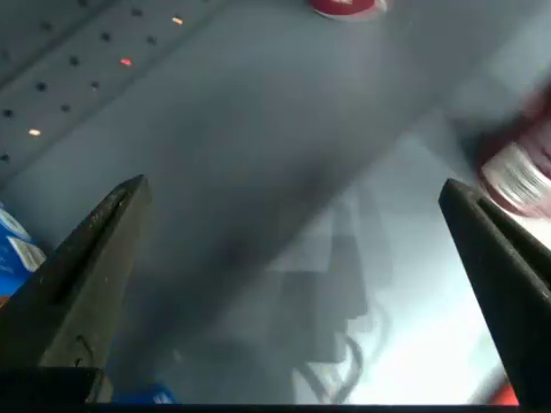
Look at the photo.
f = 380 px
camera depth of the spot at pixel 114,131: 25.1 cm
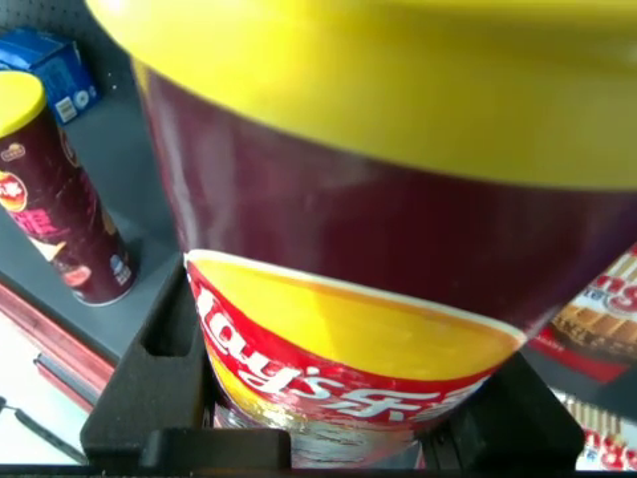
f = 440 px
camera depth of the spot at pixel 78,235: 32.5 cm
